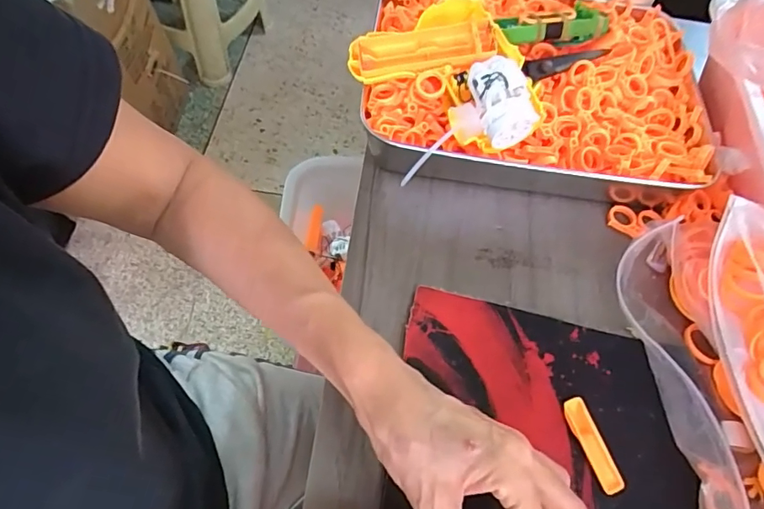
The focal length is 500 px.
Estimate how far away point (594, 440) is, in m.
0.334
